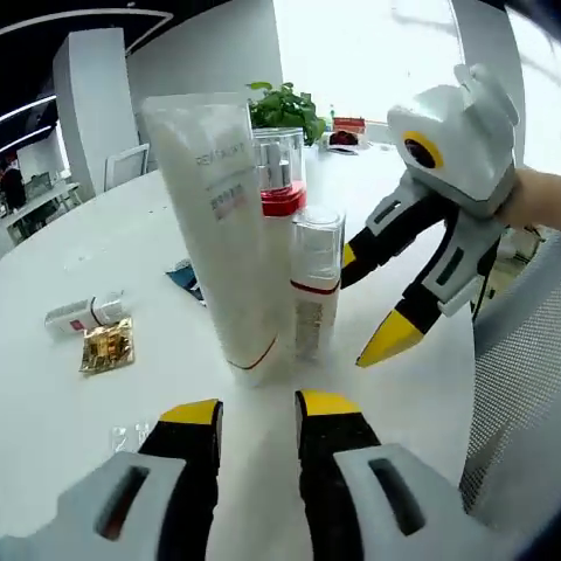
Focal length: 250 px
Trimming the picture from its right side, which would disappear sooner: the white REVITALIFT tube at (200, 131) or the small white bottle at (317, 224)?
The small white bottle.

If the aim is to nudge the white REVITALIFT tube at (200, 131) so it ends up further from the small white bottle at (317, 224), should the gripper contact the white REVITALIFT tube at (200, 131) on its right or left side from the camera's perspective?
Right.

